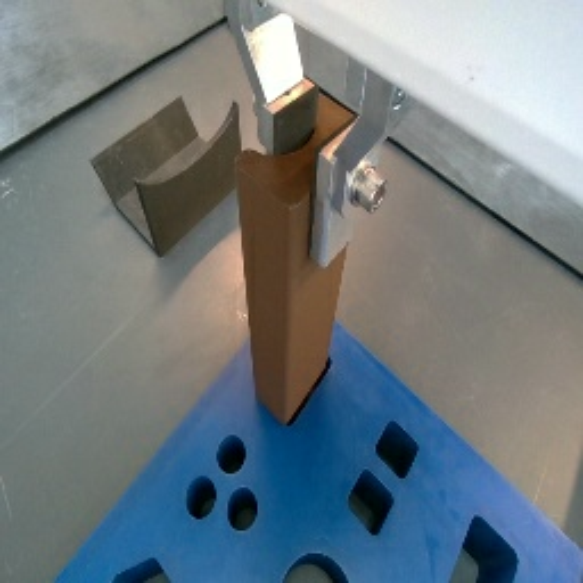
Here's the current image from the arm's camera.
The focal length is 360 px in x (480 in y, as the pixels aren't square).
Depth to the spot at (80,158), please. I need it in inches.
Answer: 16.7 in.
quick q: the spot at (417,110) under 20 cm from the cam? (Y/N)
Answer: N.
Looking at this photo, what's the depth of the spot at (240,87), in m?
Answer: 0.497 m.
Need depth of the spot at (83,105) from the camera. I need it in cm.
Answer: 46.7 cm.
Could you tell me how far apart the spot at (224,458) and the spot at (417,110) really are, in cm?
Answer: 37.7 cm.
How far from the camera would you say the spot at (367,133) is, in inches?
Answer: 4.1 in.
